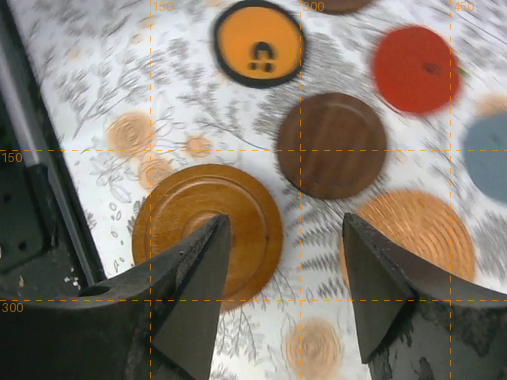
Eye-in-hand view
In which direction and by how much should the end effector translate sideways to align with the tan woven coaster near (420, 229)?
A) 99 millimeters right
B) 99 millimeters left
A
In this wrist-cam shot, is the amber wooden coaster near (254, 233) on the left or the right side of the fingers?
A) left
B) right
A
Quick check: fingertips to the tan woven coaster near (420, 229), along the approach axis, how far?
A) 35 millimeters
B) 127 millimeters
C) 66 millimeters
C
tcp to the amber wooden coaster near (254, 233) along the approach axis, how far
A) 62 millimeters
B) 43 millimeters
A
